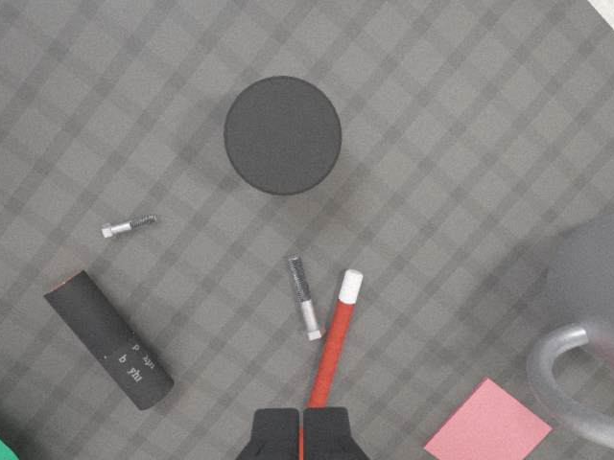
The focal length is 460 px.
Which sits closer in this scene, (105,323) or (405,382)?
(105,323)

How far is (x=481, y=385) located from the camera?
0.231 m

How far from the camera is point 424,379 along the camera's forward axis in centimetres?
23.0

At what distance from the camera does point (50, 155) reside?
196mm

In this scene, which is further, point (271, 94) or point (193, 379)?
point (193, 379)

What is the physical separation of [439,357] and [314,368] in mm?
63

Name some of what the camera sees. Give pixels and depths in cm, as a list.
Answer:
- battery (110, 339): 19.7 cm
- pen (334, 343): 21.4 cm
- cylinder (282, 135): 15.0 cm
- tile (487, 427): 23.6 cm
- bolt (305, 300): 20.9 cm

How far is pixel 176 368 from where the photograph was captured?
0.220 meters

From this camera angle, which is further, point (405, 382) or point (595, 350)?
point (405, 382)

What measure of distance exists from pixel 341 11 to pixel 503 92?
0.261ft

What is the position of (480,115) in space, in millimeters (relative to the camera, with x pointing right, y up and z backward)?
(78, 51, -203)

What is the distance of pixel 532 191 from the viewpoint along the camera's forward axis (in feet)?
0.697

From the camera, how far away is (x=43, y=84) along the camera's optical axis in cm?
19.0

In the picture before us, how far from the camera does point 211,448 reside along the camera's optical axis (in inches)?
9.09

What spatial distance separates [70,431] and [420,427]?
17.2 cm

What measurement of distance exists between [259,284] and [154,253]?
0.048m

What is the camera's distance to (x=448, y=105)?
0.661 ft

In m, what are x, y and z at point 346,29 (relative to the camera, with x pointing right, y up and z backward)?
(0.017, 0.084, -0.192)
